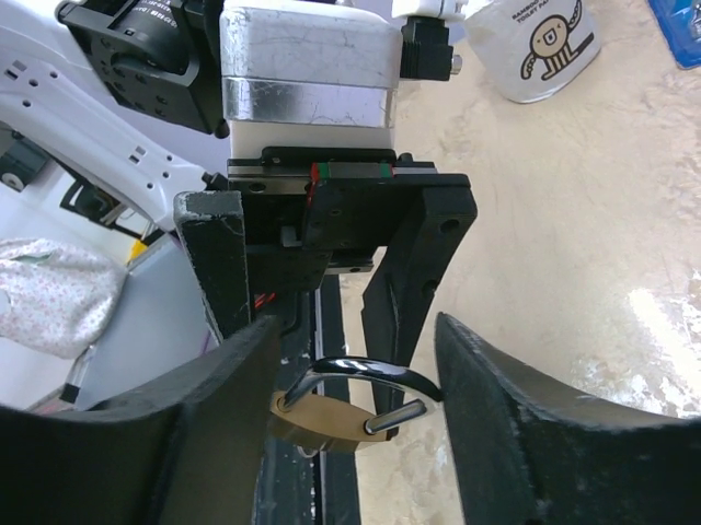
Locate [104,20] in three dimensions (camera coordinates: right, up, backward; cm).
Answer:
(-12.3, 12.0, -20.5)

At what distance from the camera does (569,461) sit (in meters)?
0.051

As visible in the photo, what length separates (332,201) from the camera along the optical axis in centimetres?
16.1

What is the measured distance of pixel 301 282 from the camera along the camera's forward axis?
22.1 centimetres

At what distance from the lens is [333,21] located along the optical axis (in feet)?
0.302

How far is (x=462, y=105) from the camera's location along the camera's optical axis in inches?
20.30

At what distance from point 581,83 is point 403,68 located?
0.396 meters

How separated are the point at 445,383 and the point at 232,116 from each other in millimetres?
91

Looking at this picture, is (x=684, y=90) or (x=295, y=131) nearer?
(x=295, y=131)

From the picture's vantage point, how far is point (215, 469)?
0.274 feet

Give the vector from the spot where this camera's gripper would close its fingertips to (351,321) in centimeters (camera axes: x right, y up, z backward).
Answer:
(-0.7, -3.4, -28.3)

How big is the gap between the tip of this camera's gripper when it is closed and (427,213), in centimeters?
4.6

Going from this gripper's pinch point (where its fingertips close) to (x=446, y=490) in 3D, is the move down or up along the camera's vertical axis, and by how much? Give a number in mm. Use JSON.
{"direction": "down", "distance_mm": 130}

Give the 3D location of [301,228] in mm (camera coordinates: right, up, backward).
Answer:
(-25, 18, -189)

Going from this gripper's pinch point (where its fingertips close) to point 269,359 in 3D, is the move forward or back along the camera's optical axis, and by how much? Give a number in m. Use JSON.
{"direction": "back", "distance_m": 0.019}

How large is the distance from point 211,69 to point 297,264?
0.107 meters

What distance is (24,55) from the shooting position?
0.335 meters

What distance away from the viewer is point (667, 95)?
1.140 ft

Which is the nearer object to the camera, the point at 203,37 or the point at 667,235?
the point at 203,37

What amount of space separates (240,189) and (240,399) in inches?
3.21

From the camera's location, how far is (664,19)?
15.29 inches

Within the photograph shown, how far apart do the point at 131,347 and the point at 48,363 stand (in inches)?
39.93

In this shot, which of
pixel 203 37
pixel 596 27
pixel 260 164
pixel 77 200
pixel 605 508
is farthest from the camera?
pixel 77 200

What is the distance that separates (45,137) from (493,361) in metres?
0.414

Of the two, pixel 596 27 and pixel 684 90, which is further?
pixel 596 27

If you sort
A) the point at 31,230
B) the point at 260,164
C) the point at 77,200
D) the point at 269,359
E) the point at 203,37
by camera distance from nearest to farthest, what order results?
the point at 269,359 < the point at 260,164 < the point at 203,37 < the point at 77,200 < the point at 31,230

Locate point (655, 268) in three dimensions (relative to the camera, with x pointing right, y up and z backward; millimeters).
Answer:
(195, 0, -281)
